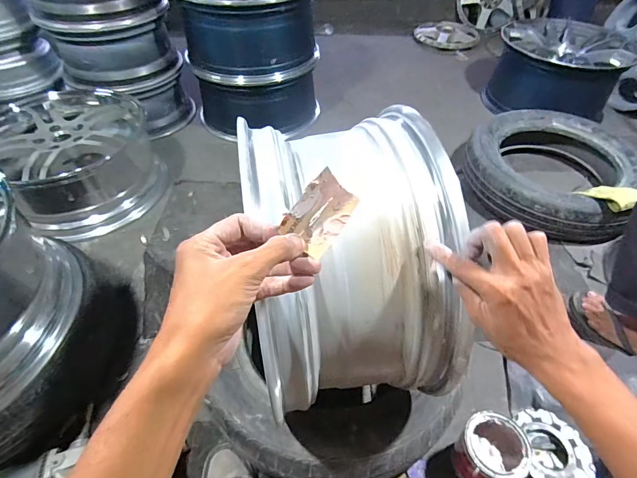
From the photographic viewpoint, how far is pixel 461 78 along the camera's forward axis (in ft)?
5.544

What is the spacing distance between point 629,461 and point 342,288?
275 mm

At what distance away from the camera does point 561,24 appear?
1.486 meters

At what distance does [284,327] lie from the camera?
15.27 inches

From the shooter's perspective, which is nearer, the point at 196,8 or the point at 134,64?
the point at 196,8

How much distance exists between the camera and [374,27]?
211.2 centimetres

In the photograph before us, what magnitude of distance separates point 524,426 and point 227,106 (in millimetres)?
1377

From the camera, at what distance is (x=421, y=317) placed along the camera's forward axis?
42.1 cm

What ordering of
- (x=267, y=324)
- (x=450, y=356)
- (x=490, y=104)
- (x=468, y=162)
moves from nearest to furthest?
1. (x=267, y=324)
2. (x=450, y=356)
3. (x=468, y=162)
4. (x=490, y=104)

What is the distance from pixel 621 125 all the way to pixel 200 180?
1614mm

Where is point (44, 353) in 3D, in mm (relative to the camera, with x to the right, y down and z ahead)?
(-505, 211, 678)

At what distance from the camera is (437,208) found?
416mm

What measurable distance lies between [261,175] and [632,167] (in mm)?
1159

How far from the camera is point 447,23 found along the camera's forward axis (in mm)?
2017

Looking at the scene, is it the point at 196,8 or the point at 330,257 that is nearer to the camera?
the point at 330,257

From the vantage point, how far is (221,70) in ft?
4.377

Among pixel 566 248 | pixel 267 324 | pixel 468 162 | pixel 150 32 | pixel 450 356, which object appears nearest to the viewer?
pixel 267 324

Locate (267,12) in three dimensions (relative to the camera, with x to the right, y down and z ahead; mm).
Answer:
(-169, -759, 1219)

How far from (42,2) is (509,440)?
5.708 ft

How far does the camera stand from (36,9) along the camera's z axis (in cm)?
118.1

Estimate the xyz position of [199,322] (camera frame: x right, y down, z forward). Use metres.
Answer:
(-0.074, 0.052, 0.227)

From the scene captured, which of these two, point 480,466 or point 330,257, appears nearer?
point 330,257
